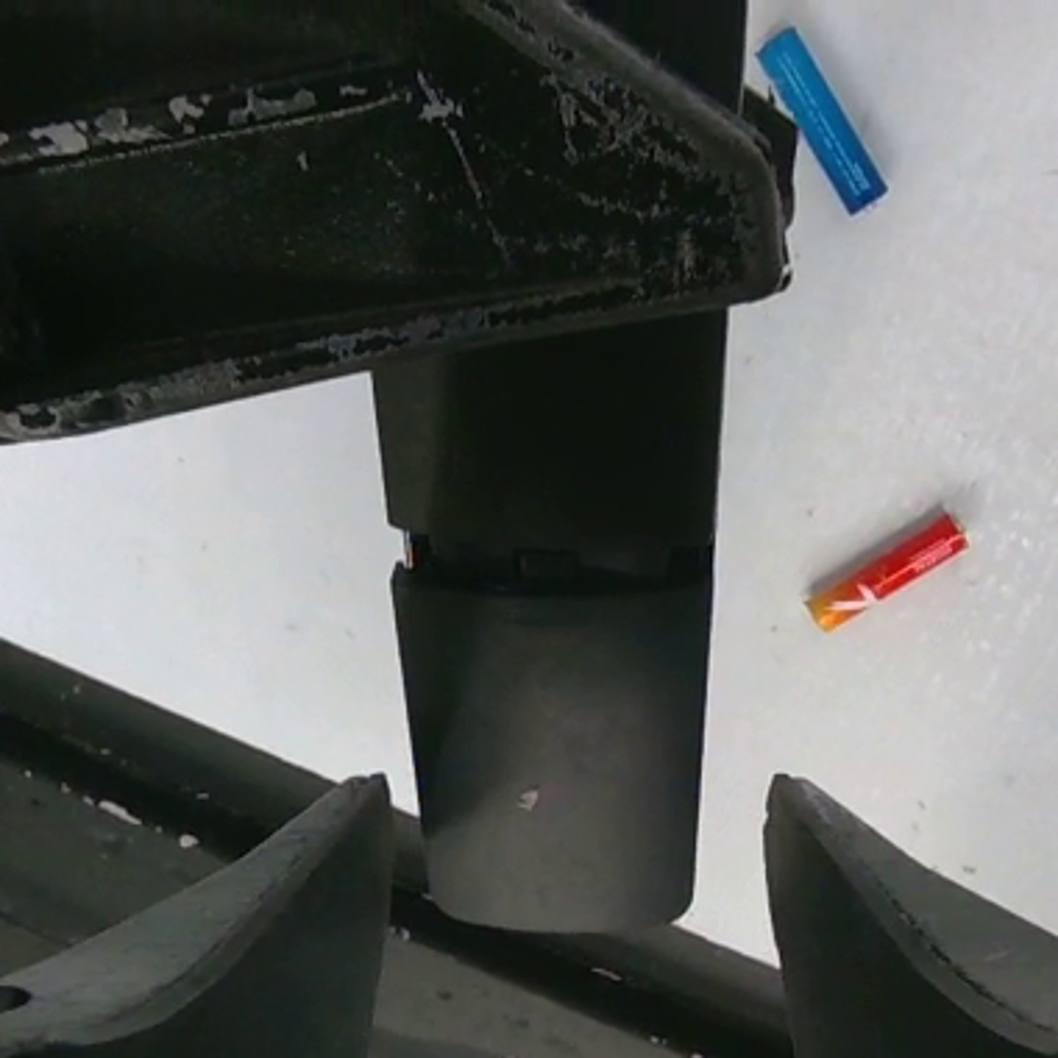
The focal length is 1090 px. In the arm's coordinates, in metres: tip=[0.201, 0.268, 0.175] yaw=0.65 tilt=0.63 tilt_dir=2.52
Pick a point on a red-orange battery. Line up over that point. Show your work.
Red-orange battery: pixel (942, 541)
Spot straight below the gripper: (576, 798)
Error right in the picture ≈ 0.060 m
Error up in the picture ≈ 0.012 m
Picture right, in the arm's axes = (cos(yaw), sin(yaw)) = (cos(0.65), sin(0.65)) = (0.796, 0.605)
Picture up, in the arm's axes = (-sin(yaw), cos(yaw)) = (-0.605, 0.796)
Move = error right * picture right + error up * picture up = 0.060 * (0.796, 0.605) + 0.012 * (-0.605, 0.796) = (0.041, 0.046) m
New position = tip + move = (0.201, 0.268) + (0.041, 0.046) = (0.242, 0.314) m
Distance to move = sqrt(0.041^2 + 0.046^2) = 0.062 m
Lined up already (within 0.02 m)? 0.062 >= 0.02, so no
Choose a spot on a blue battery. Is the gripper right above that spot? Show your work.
Blue battery: pixel (786, 57)
Spot straight below the gripper: (576, 798)
Error right in the picture ≈ 0.017 m
Error up in the picture ≈ 0.123 m
Picture right, in the arm's axes = (cos(yaw), sin(yaw)) = (cos(0.65), sin(0.65)) = (0.796, 0.605)
Picture up, in the arm's axes = (-sin(yaw), cos(yaw)) = (-0.605, 0.796)
Move = error right * picture right + error up * picture up = 0.017 * (0.796, 0.605) + 0.123 * (-0.605, 0.796) = (-0.061, 0.108) m
New position = tip + move = (0.201, 0.268) + (-0.061, 0.108) = (0.140, 0.376) m
Distance to move = sqrt((-0.061)^2 + 0.108^2) = 0.124 m
Lined up (within 0.02 m)? 0.124 >= 0.02, so no
